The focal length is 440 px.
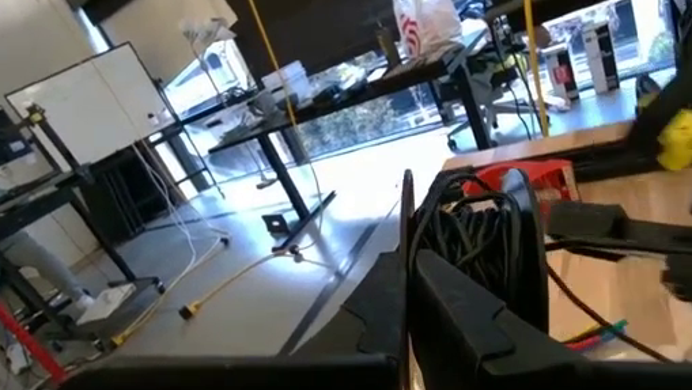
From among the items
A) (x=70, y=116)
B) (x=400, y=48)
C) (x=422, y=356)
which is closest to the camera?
(x=422, y=356)

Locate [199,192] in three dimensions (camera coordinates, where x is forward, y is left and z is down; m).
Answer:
(4.570, 1.508, -0.026)

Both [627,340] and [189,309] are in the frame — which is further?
[189,309]

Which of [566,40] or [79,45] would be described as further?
[79,45]

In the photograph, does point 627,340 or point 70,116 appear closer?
point 627,340

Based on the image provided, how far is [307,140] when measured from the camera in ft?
13.094

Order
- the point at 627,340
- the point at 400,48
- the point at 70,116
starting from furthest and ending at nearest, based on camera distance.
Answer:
1. the point at 70,116
2. the point at 400,48
3. the point at 627,340

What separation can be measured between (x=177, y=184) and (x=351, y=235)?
7.967 ft

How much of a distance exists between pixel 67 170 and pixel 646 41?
13.024ft

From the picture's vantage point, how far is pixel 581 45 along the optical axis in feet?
9.955

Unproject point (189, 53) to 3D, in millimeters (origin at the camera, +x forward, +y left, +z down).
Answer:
(3787, 1330, -1204)

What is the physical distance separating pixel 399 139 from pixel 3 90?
328.0 cm

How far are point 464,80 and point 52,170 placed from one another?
2.732m

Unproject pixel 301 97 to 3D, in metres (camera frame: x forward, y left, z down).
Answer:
(2.430, 0.244, -0.536)

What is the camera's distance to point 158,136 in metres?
4.149

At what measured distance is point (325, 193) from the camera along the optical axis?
3450 mm

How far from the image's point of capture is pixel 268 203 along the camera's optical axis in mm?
3824

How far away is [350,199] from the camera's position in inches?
126.90

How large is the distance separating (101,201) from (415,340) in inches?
171.94

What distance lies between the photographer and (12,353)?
2683mm

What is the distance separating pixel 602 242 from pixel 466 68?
2.035 meters

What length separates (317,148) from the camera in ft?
13.163

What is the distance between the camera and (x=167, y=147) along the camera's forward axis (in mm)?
4338
